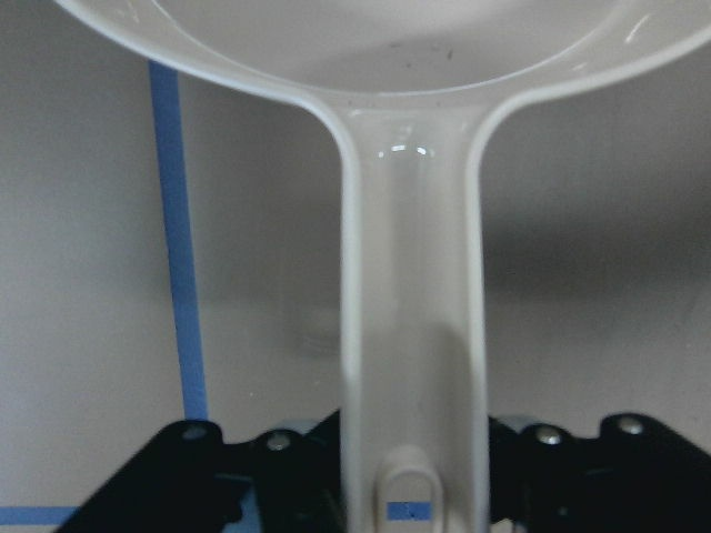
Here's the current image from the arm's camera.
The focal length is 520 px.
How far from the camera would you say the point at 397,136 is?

14.4 cm

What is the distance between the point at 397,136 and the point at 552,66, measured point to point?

8.1 cm

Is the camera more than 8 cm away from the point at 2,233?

yes

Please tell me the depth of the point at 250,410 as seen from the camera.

22.4 cm

